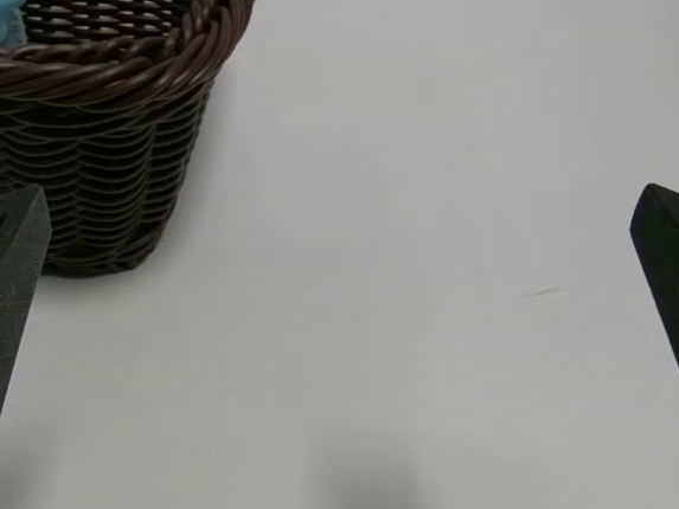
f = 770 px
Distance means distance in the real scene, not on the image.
Can you measure the point at column 539, row 341 to the point at column 382, row 309? Reply in plain English.
Answer: Straight-line distance, the point at column 539, row 341 to the point at column 382, row 309: 0.057 meters.
Is the point at column 216, row 459 more in the foreground than the point at column 353, row 232?
Answer: yes
how far away is the point at column 382, row 309 from the camera in this shot
Use a full sentence.
Answer: The point at column 382, row 309 appears at a camera distance of 0.284 meters.
Find how much deeper the point at column 521, row 128 is than the point at column 539, row 341 in this image. Use a full sentence.
Answer: The point at column 521, row 128 sits deeper in the scene than the point at column 539, row 341, by 0.121 meters.
Between the point at column 216, row 459 and the point at column 628, row 52, what's the distance? Use a full sentence.
Answer: A straight line from the point at column 216, row 459 to the point at column 628, row 52 would be 0.397 meters long.
I'd like to know the distance between the point at column 521, row 128 and the point at column 353, row 232. Use a full sentence.
Answer: The distance of the point at column 521, row 128 from the point at column 353, row 232 is about 0.135 meters.
Work out how far the point at column 628, row 52 is from the camera's viewpoint. Use a full sentence.
Answer: The estimated depth of the point at column 628, row 52 from the camera is 0.499 meters.
i need the depth for the point at column 56, row 485
Use a full sentence.
Answer: Relative to the camera, the point at column 56, row 485 sits at a depth of 0.209 meters.
